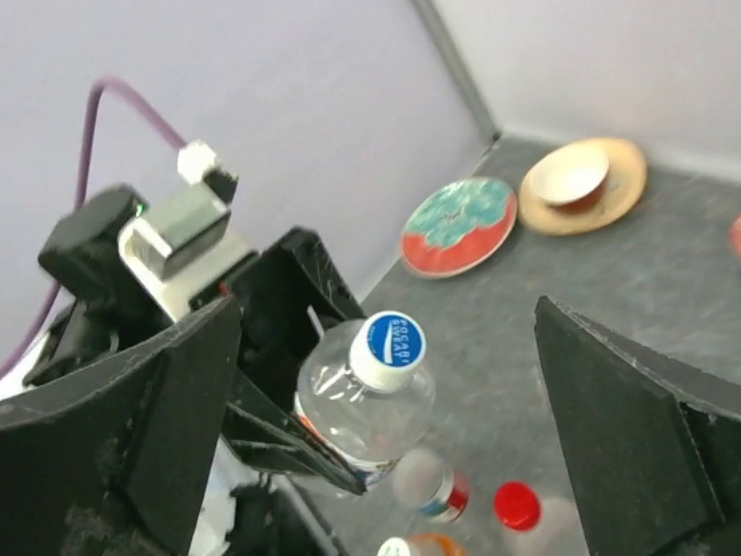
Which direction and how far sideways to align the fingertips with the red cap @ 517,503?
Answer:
9.0 cm to the right.
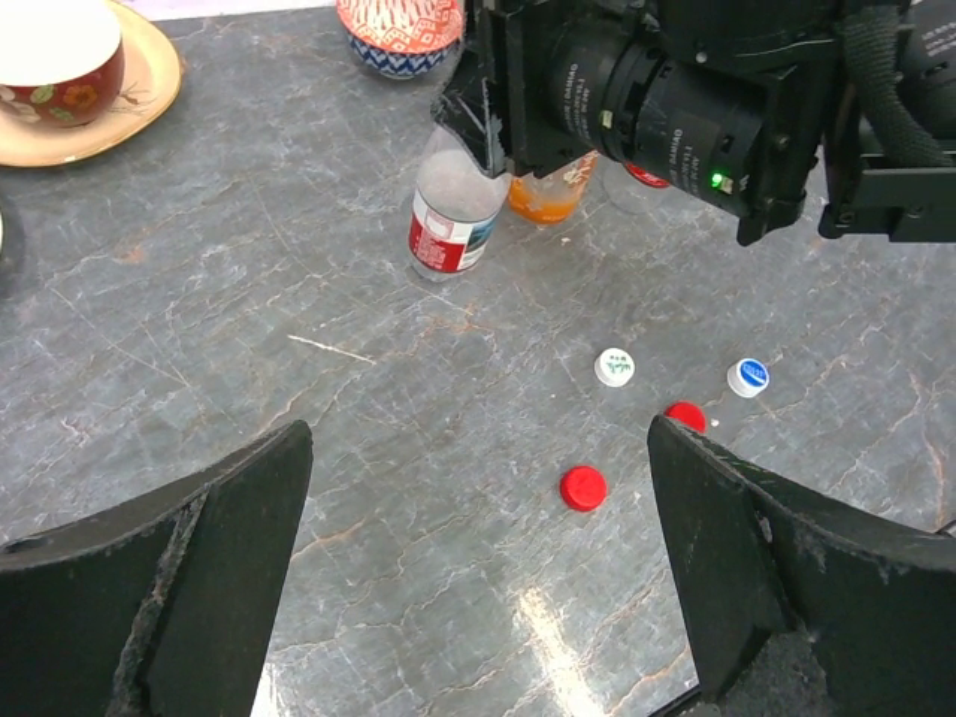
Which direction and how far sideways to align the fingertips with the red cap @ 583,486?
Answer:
7.0 cm to the right.
